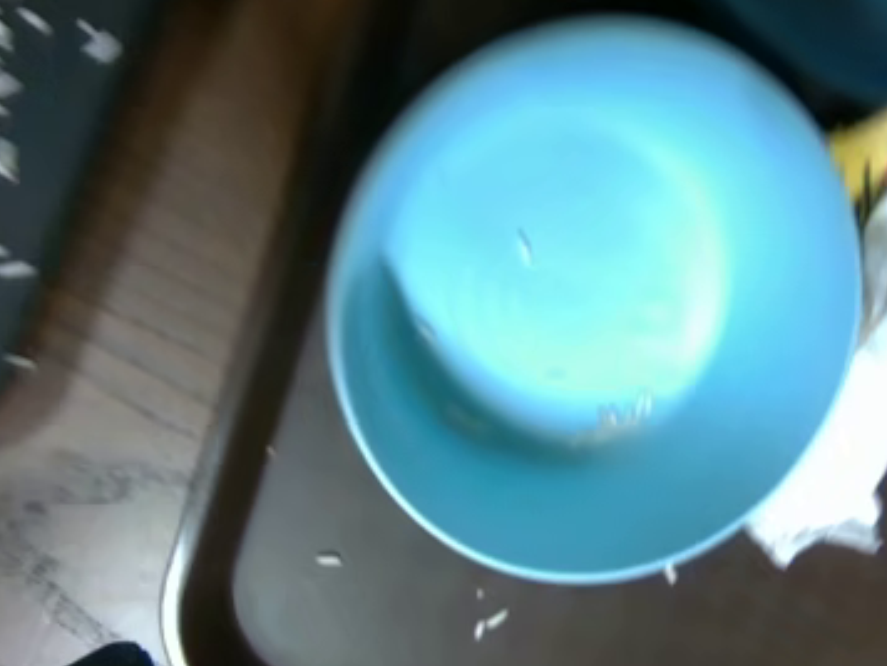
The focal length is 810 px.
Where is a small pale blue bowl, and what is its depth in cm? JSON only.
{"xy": [595, 282], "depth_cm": 21.5}
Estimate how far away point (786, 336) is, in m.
0.202
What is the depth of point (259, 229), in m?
0.193
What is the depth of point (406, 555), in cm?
22.4
